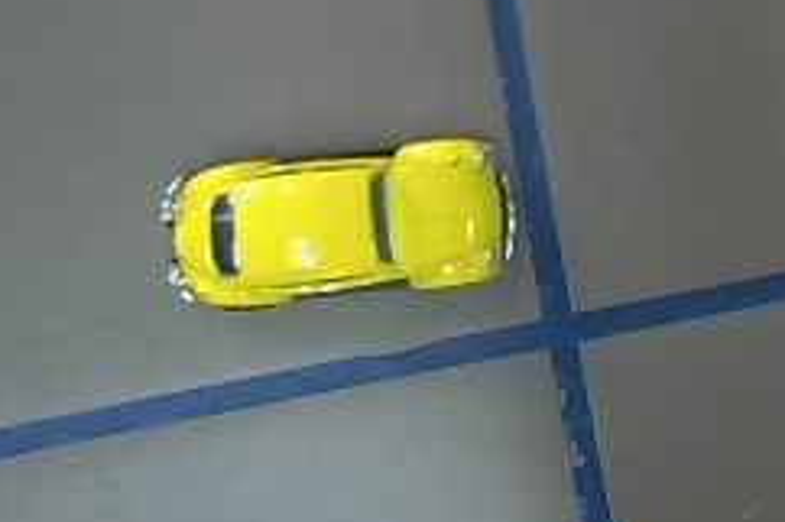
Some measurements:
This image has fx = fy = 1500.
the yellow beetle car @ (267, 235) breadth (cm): 4
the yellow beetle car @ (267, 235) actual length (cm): 10
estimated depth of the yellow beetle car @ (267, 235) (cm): 45
